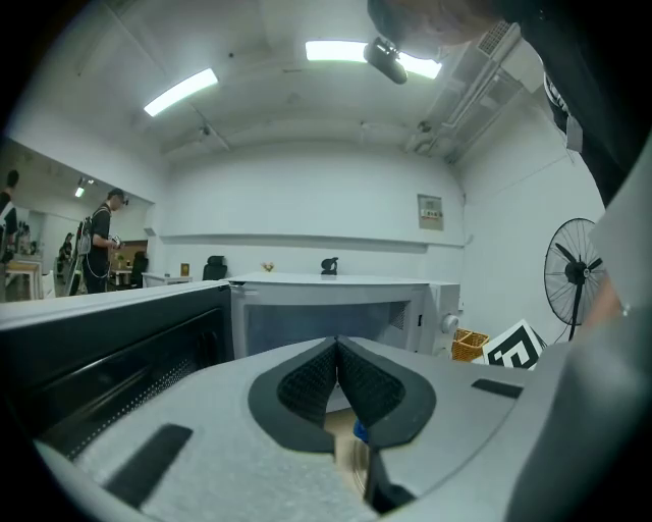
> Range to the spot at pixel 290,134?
The camera is 1955mm from the spot at pixel 290,134.
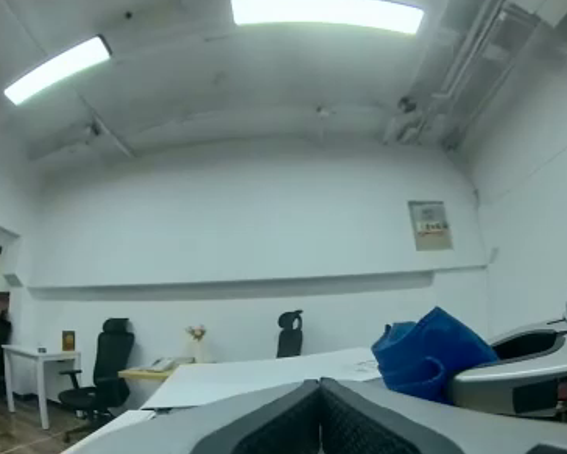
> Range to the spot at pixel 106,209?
The camera is 2454mm from the spot at pixel 106,209.
